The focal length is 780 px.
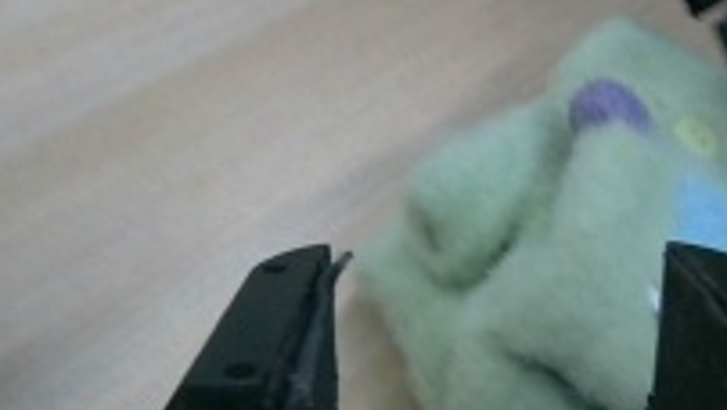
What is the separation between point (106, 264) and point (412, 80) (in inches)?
3.48

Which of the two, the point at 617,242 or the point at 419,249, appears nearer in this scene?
the point at 617,242

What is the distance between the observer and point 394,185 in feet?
0.597

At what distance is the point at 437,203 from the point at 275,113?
0.196ft

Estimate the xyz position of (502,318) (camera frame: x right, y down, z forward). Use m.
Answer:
(0.023, 0.019, 0.128)

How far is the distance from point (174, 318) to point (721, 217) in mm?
103

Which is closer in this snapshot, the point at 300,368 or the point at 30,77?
the point at 300,368

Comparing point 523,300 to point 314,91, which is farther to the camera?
point 314,91

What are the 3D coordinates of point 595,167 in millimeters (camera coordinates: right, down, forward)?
(41, -7, 134)

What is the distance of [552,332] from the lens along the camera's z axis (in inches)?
4.79

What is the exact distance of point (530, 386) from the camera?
0.127 meters

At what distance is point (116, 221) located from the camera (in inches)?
6.35

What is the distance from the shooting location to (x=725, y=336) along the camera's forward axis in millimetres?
76

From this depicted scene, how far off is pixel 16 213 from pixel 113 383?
40 mm

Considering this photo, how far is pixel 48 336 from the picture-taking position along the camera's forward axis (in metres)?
0.146

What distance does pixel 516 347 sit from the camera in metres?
0.126

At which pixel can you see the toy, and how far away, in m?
(588,300), 0.117 m

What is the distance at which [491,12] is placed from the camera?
22.2 cm
